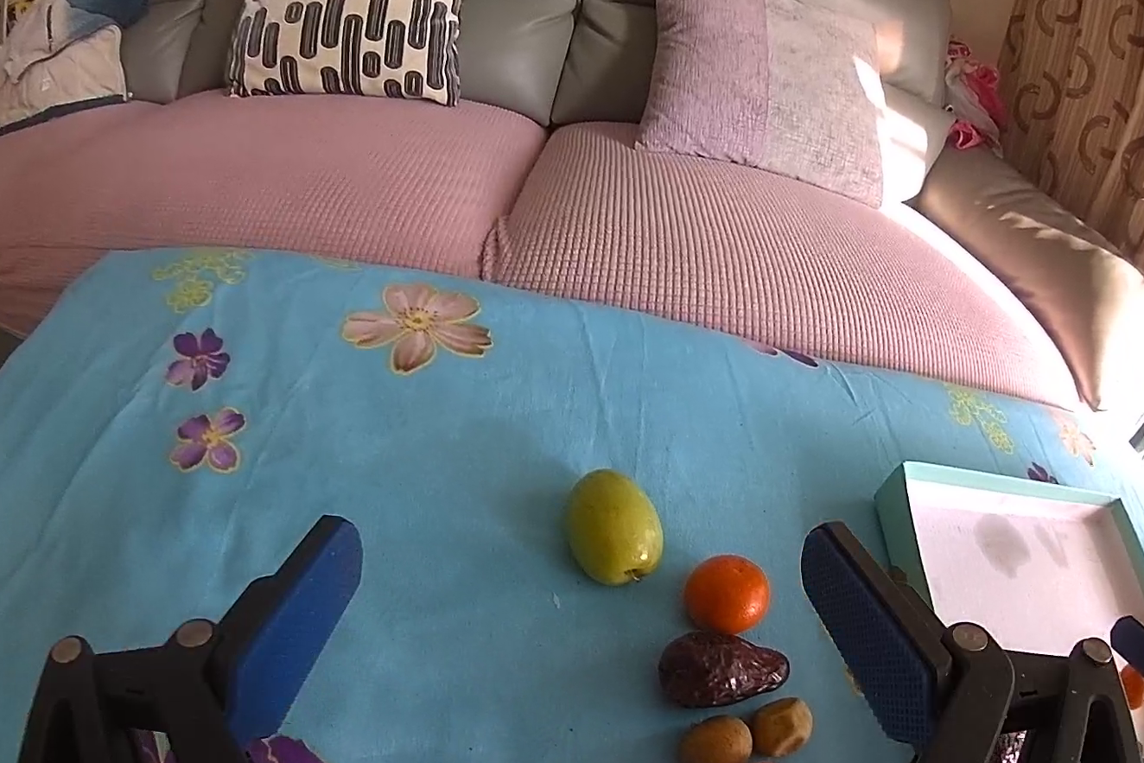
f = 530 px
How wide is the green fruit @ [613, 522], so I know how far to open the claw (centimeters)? 3.7 centimeters
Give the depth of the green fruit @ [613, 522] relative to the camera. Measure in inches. 8.0 inches
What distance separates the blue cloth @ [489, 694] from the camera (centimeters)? 16.6 centimeters
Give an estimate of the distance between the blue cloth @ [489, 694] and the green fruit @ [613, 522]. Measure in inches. 3.3 inches
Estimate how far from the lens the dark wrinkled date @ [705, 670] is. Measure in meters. 0.161 meters
